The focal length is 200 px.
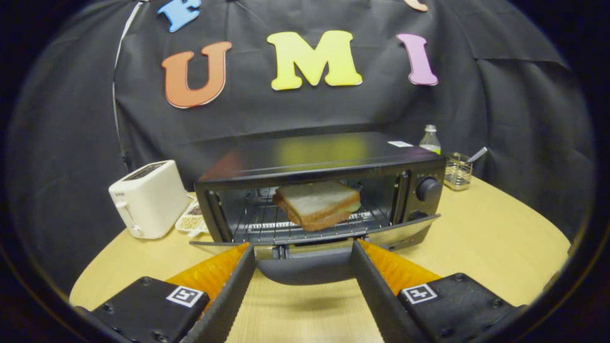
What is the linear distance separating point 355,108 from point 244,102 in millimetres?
409

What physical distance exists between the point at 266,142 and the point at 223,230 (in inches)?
8.99

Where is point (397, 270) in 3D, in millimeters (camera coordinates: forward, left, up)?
(95, -55, -68)

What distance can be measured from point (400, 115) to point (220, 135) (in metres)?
0.71

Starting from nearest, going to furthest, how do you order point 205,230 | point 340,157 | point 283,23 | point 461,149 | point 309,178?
point 309,178, point 340,157, point 205,230, point 283,23, point 461,149

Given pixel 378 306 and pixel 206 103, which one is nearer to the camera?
pixel 378 306

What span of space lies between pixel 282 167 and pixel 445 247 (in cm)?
33.8

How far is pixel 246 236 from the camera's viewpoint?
318 millimetres

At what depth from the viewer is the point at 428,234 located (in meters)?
0.32

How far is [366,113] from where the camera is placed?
696mm

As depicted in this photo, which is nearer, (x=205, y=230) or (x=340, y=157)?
(x=340, y=157)

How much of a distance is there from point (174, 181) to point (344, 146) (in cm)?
44.4

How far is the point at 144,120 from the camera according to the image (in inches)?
22.95

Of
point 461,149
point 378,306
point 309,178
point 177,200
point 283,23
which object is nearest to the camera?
point 378,306

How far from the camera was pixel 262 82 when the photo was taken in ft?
2.14

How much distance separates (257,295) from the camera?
0.23 meters

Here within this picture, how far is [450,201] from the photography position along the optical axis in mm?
409

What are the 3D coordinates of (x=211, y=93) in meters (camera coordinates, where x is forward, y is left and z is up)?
(0.632, 0.354, 0.337)

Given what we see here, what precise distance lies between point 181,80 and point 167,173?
482 mm

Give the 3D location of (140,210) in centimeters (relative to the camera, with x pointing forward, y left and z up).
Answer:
(30.9, 35.8, -9.9)

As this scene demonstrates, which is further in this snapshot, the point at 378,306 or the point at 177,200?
the point at 177,200

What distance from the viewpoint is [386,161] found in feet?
0.74

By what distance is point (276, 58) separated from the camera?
638 mm
